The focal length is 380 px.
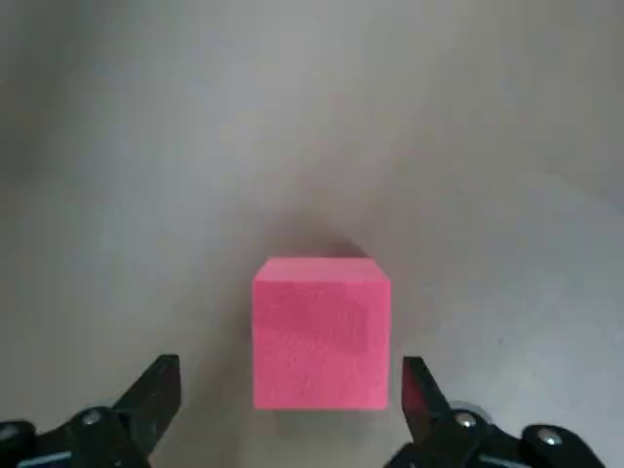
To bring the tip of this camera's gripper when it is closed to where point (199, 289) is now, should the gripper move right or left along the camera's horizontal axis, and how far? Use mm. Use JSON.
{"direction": "left", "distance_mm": 58}

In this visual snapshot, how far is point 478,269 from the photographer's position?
8.68 inches

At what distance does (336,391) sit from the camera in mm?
156

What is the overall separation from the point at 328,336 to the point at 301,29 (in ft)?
0.532

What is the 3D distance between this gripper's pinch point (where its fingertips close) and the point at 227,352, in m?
0.083

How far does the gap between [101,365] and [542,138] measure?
289 mm

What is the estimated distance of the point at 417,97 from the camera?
0.685 ft

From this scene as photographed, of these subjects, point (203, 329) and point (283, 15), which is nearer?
point (283, 15)

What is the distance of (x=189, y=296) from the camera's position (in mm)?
221

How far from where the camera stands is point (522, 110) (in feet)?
0.689

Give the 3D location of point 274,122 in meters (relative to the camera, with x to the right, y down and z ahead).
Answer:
(-0.022, -0.065, 0.210)

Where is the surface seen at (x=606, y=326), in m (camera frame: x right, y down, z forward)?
(0.176, 0.052, 0.225)

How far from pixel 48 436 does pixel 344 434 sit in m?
0.174

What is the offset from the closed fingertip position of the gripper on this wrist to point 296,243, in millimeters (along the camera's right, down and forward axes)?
(-1, -48, 62)

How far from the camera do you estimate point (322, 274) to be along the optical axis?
0.168m

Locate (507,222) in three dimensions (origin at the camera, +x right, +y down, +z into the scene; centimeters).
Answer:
(11.2, -1.0, 21.7)

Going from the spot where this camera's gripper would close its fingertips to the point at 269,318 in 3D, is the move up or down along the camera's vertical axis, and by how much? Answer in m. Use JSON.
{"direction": "up", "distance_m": 0.019}

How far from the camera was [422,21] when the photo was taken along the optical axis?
20.4 cm

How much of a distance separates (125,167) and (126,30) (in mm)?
73

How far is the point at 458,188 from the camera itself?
8.46 inches

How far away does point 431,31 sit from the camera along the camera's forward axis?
205 millimetres

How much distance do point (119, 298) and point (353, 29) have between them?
0.202 meters

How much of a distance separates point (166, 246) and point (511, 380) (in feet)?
0.726
